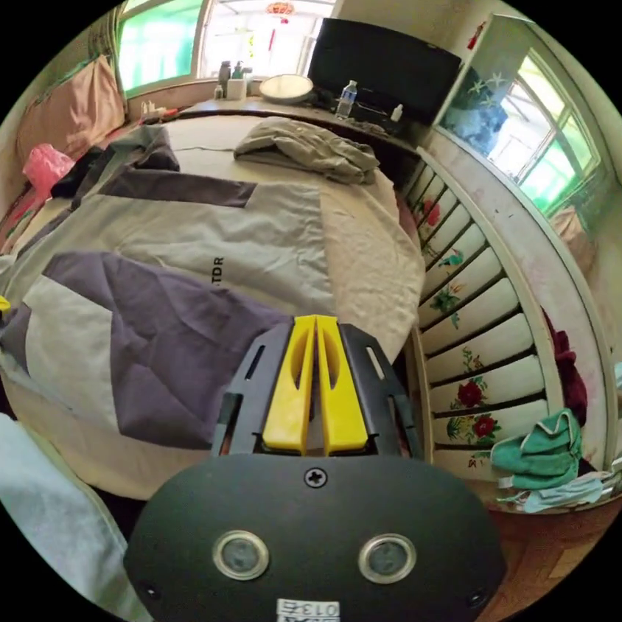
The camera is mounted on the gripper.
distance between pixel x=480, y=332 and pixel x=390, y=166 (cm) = 107
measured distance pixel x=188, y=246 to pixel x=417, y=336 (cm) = 102
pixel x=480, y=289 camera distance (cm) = 61
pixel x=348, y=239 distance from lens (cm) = 40
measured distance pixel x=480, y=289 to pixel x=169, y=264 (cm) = 92
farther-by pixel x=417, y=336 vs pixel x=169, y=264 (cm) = 69
